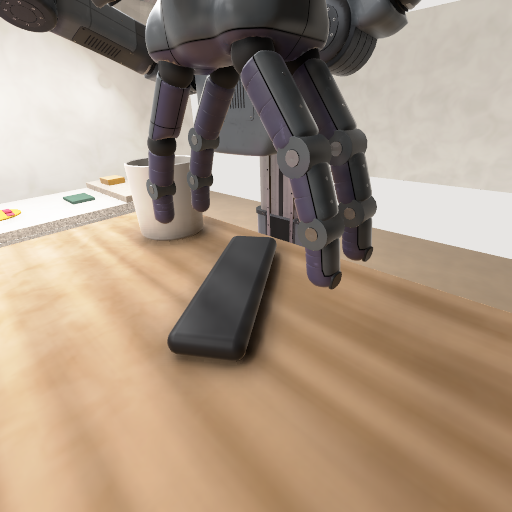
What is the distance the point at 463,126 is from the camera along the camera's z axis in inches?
188.33

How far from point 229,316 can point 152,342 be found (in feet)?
0.197

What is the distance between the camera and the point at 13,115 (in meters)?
3.276

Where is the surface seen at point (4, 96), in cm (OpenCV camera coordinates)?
(-277.6, -176.1, 317.9)

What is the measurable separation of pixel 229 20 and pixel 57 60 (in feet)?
15.090

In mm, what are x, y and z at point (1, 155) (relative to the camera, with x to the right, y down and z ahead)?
(-2914, -1151, 3297)

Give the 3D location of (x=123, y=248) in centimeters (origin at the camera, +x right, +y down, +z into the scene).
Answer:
(-16.6, -0.9, 36.0)

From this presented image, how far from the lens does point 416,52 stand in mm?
4863

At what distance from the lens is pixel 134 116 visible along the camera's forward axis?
422.4cm

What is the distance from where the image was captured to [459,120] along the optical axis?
4.792 meters

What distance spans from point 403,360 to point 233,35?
211 millimetres

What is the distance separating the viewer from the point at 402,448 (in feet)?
0.458

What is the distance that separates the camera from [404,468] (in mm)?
132

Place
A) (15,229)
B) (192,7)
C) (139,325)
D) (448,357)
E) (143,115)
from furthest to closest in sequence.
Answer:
1. (143,115)
2. (15,229)
3. (139,325)
4. (448,357)
5. (192,7)

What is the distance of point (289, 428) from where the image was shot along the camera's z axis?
15.0cm

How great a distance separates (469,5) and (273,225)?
18.959ft

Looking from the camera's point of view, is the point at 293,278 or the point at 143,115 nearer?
the point at 293,278

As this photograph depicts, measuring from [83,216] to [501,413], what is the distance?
2782 millimetres

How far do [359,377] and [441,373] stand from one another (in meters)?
0.051

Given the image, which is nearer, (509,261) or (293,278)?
(293,278)

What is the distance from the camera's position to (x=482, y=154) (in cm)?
474.4

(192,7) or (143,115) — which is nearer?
(192,7)

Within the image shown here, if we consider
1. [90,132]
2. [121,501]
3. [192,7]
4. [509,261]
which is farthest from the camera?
[90,132]
